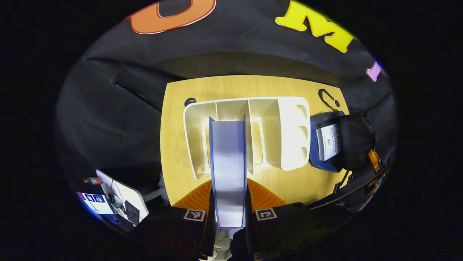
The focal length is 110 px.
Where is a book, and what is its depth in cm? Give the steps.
Position in the image: (227, 170)
Opposite edges: (211, 173), (246, 172)
Size in the image = sqrt((246 - 211)**2 + (173 - 172)**2) = 35 px
Physical size ~ 3.7 cm
Depth = focal length * physical size / size in the image = 110 * 3.7 / 35 = 11.6 cm
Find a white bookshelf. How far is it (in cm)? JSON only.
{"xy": [281, 134], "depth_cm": 27.8}
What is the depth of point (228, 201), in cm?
11.2
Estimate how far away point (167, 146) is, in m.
0.436
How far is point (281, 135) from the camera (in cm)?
28.1
